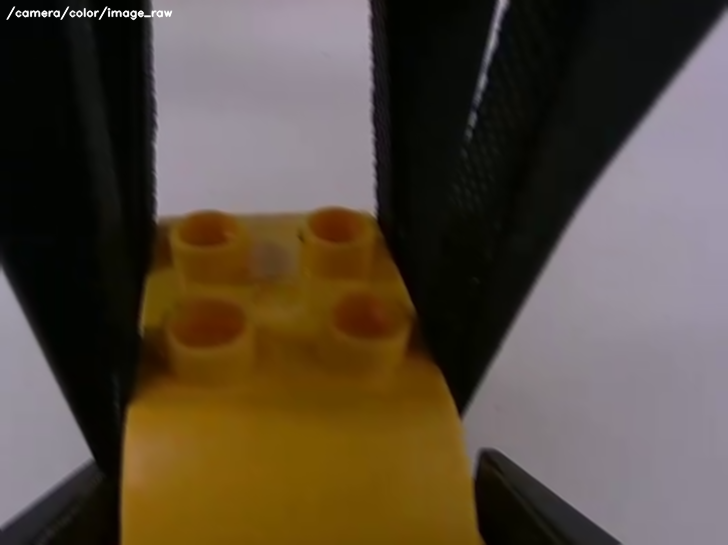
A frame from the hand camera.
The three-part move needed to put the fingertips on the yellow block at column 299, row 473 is 1 mm left, 34 mm up and 31 mm back.
